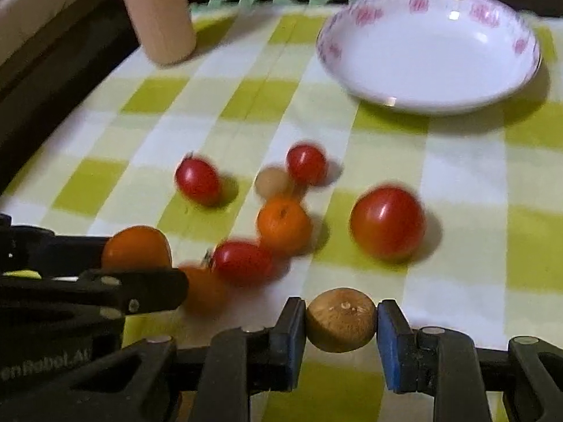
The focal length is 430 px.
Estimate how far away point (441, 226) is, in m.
0.254
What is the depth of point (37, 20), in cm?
32.5
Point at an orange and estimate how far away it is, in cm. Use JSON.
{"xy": [136, 248], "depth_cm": 17.2}
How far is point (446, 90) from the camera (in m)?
0.319
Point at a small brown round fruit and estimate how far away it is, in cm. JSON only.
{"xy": [340, 319], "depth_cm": 13.4}
